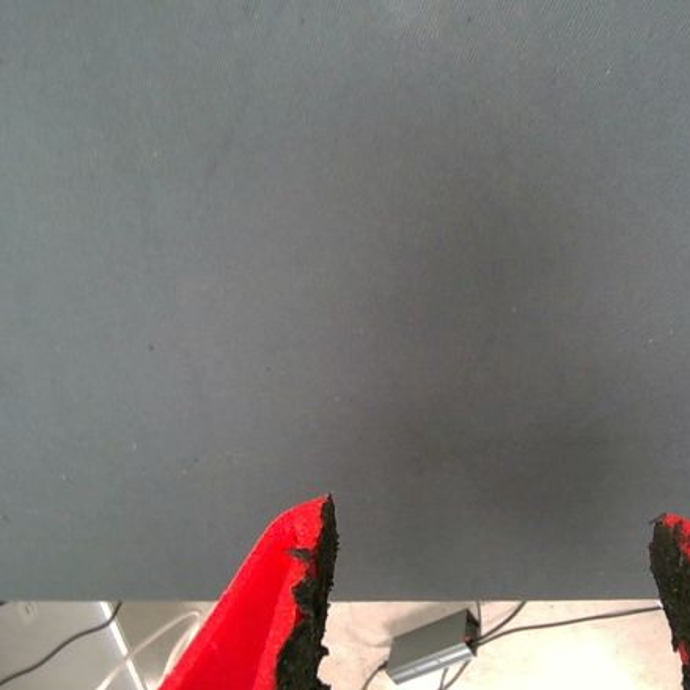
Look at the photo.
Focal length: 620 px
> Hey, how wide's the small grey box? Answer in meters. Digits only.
0.11
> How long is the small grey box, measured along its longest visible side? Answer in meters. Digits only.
0.24
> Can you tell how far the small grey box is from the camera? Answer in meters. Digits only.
1.43
